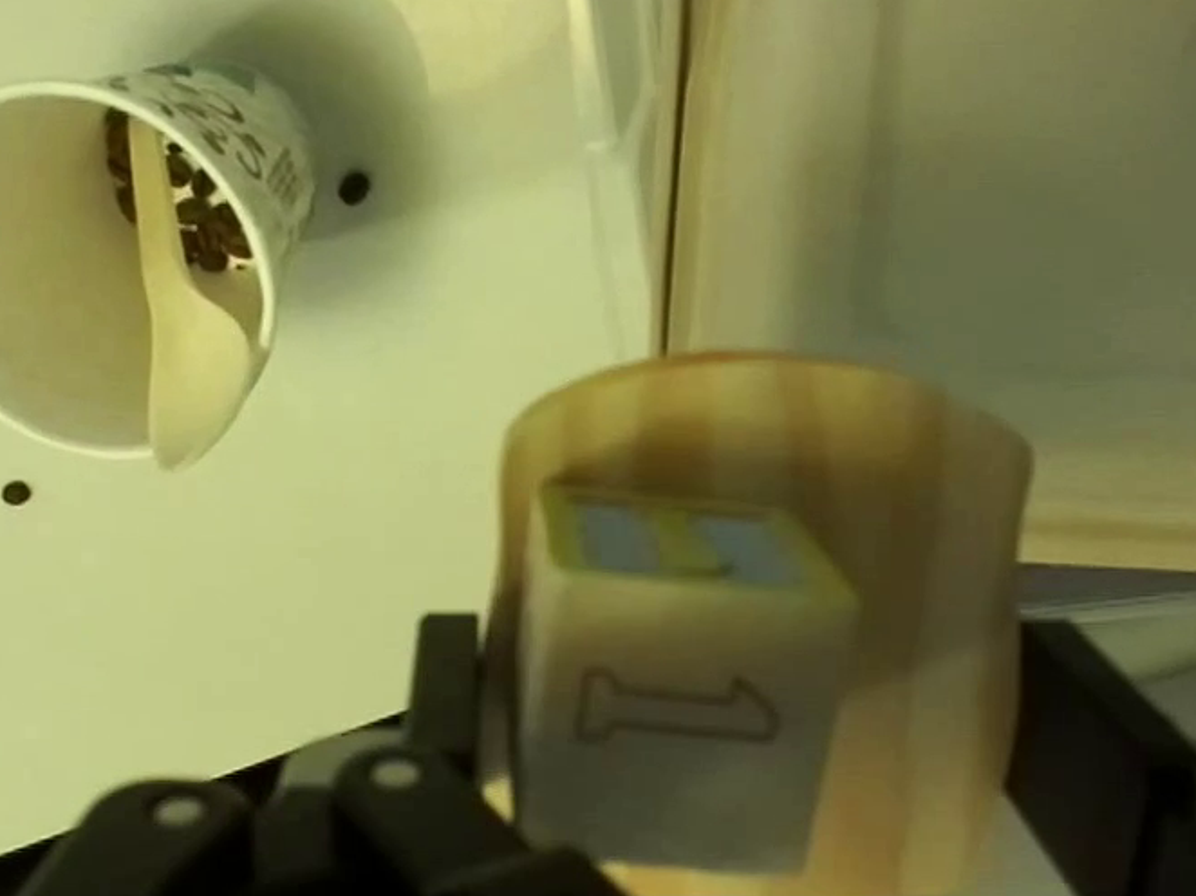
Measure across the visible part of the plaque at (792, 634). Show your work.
Actual size ≈ 6.4 cm
Edge pixels: (488, 616), (1018, 648)
Apparent size = √((1018 - 488)² + (648 - 616)²) = 531 px
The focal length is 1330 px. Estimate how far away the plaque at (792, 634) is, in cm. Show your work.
Depth = focal length × actual size / apparent size = 1330 × 6.4 / 531 = 16.0 cm
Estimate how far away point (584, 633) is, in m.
0.14
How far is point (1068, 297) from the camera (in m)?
0.26
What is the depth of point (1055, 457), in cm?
26.7
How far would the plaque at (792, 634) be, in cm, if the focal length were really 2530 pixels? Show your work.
Depth = focal length × actual size / apparent size = 2530 × 6.4 / 531 = 30.5 cm
